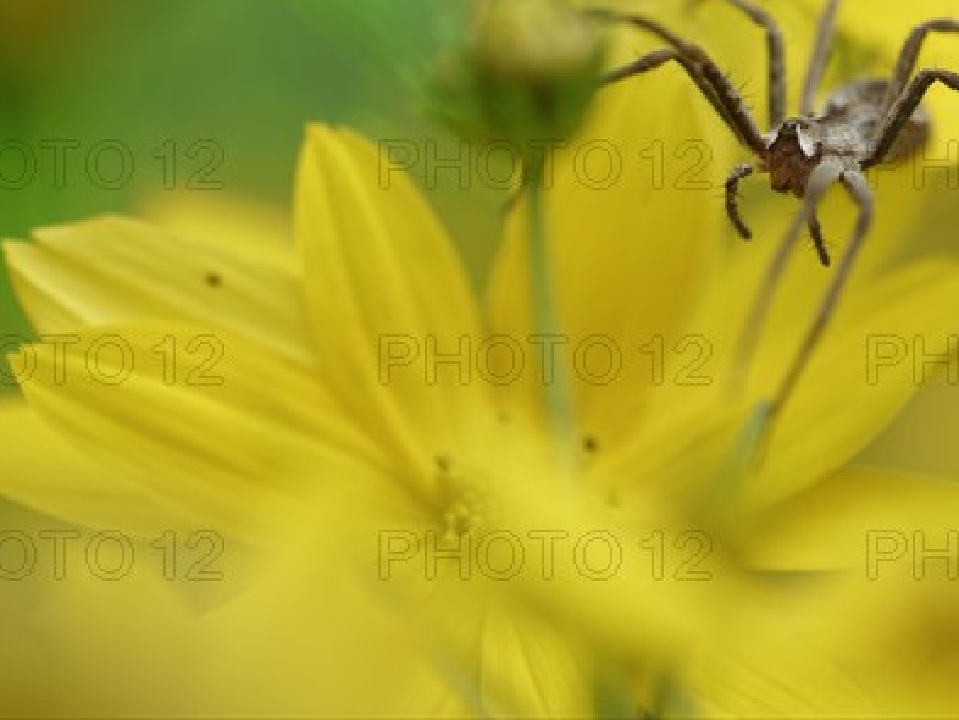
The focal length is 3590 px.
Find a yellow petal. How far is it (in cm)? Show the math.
Position in the image: (384, 294)
Opposite edges: (328, 128), (430, 464)
Size in the image = √((430 − 328)² + (464 − 128)²) = 351 px
Actual size ≈ 1.8 cm
Distance = focal length × actual size ÷ size in the image = 3590 × 1.8 ÷ 351 = 18.4 cm
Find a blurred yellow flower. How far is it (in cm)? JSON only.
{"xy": [442, 418], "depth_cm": 18.1}
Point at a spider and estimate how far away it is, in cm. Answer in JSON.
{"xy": [833, 133], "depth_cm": 21.3}
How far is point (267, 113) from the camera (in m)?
0.23
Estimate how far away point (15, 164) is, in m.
0.20
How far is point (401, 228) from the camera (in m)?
0.18
